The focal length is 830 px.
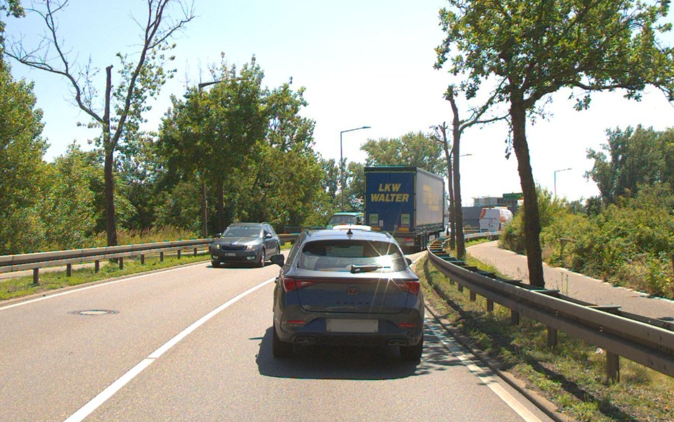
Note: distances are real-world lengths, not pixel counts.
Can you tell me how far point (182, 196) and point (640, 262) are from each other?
37.6 m

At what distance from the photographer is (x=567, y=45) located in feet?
42.4

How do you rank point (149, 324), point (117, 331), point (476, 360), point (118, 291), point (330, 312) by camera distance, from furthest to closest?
1. point (118, 291)
2. point (149, 324)
3. point (117, 331)
4. point (476, 360)
5. point (330, 312)

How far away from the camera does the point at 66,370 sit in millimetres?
8365

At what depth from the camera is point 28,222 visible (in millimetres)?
29082

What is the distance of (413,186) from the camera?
40.0m

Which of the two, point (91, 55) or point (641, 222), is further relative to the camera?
point (91, 55)

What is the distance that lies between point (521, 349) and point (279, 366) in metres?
2.78

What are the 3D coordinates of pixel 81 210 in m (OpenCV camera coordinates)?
(-12.39, -0.02, 39.72)

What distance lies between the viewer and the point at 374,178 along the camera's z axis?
40.7 m

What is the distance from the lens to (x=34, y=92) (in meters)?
27.6

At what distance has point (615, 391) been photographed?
7037 mm

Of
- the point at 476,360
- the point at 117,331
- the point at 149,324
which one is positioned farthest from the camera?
the point at 149,324

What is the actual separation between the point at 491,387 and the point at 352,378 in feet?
4.45

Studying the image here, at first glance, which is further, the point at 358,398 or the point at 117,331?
the point at 117,331

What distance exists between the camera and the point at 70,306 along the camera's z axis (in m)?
14.6

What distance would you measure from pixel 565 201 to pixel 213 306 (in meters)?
22.6

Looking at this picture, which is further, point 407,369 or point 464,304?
point 464,304

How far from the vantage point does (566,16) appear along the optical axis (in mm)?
12489

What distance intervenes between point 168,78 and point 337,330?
18.9m

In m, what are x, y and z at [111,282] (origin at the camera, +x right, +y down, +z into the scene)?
(-5.50, 1.67, 20.00)

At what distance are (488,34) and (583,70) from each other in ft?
4.92

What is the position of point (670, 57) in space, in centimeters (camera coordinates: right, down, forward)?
(545, -241, 1402)
